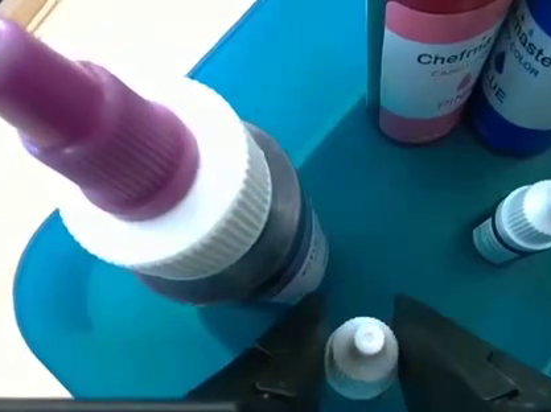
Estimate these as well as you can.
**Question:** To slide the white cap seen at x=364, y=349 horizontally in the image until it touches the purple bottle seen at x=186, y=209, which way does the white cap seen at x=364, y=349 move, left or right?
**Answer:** left

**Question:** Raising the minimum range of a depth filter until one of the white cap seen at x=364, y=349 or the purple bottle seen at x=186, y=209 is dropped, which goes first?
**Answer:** the purple bottle

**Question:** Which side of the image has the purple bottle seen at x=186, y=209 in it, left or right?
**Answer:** left

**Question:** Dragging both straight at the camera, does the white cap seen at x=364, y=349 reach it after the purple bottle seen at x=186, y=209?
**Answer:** yes

